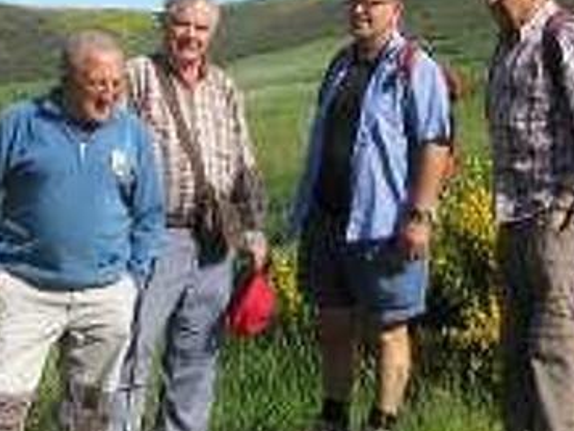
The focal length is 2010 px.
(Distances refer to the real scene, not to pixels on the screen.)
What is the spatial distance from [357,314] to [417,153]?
2.48 feet

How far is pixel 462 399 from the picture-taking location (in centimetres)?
878

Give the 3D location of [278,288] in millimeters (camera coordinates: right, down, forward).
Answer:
(-43, 368, 10158)

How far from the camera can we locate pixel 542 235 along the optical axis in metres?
6.66

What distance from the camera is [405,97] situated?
24.4 feet

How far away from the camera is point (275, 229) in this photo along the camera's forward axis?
1336cm

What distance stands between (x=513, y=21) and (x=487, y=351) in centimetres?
265

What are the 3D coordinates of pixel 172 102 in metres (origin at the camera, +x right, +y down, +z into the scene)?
(-0.42, -0.42, 7.40)

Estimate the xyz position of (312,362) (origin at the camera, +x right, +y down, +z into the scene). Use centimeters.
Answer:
(12, 68, 935)

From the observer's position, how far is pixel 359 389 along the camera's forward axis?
903 cm

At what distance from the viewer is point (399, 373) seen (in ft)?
25.2

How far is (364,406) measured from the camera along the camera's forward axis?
8.80m

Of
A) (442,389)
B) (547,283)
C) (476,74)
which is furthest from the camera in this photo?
(476,74)

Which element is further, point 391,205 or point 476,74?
point 476,74

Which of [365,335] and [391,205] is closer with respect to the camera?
[391,205]

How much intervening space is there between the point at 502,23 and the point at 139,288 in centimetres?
155

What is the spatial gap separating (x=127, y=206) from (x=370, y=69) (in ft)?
3.78

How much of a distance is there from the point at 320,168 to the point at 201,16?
2.67 ft

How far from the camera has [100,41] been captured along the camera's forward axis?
6.66 metres

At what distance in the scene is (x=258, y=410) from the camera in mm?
8856

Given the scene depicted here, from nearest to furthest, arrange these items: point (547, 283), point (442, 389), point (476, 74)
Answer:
1. point (547, 283)
2. point (442, 389)
3. point (476, 74)

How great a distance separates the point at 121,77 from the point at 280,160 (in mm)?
11378
